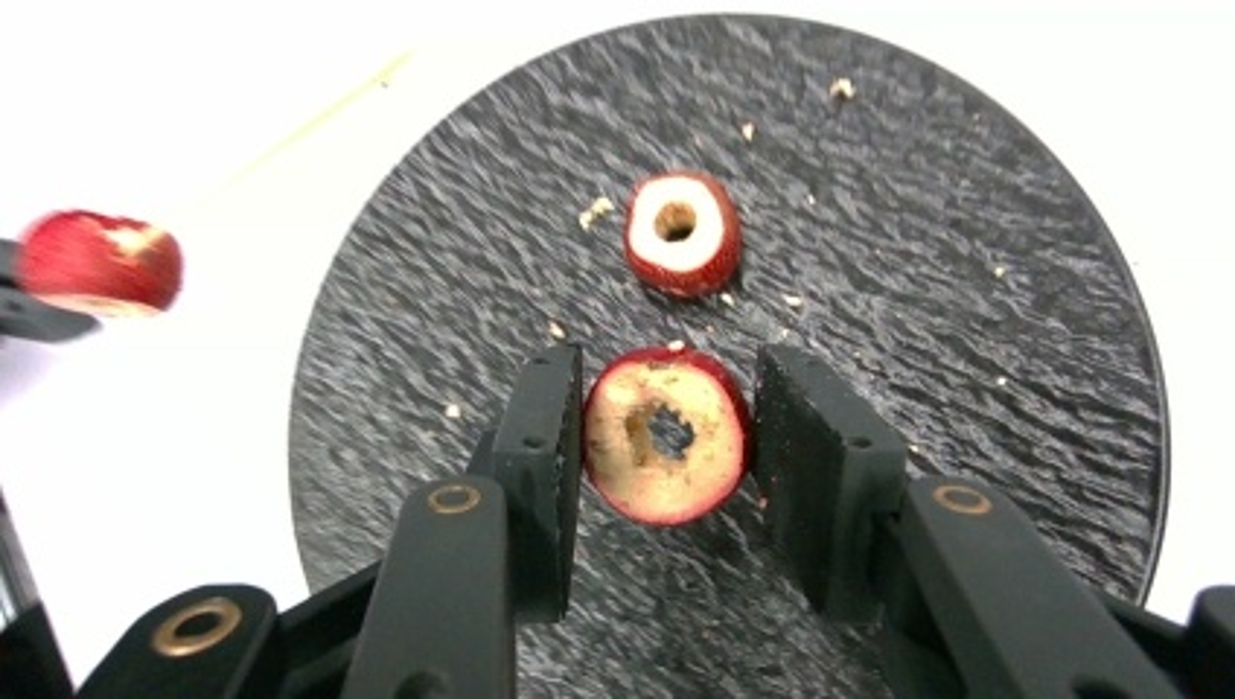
Prompt: Set the gripper width for the red fruit slice near (683, 228): how wide is it? Tell me briefly.
Response: Maybe 1.1 inches.

Prompt: Measure the straight-line distance from the red fruit slice near (683, 228) to the black plate near (901, 193). Tell me briefly.
Response: I get 2.1 inches.

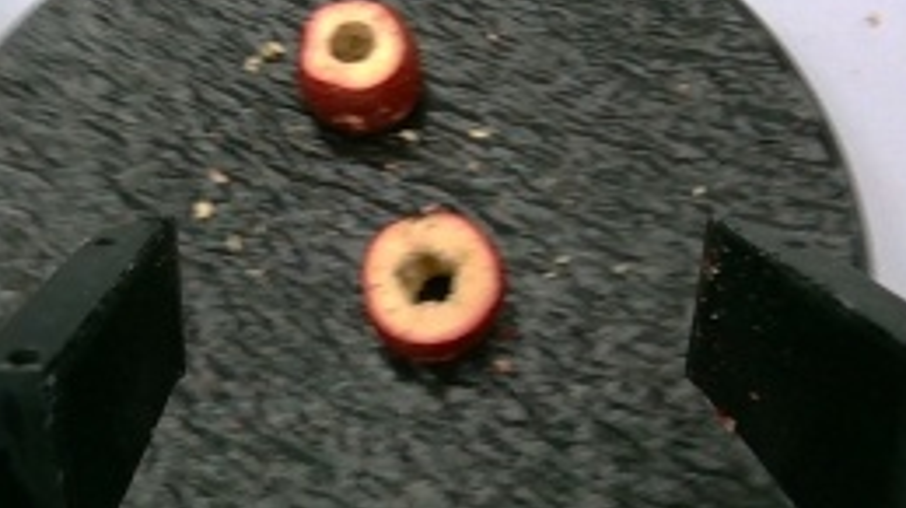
Prompt: Set the gripper width for the round fruit slice near (435, 268): how wide is it? Tell me briefly.
Response: Maybe 1.1 inches.

Prompt: Measure the straight-line distance from the round fruit slice near (435, 268) to the black plate near (362, 495). Tell me briefly.
Response: I get 1.8 inches.

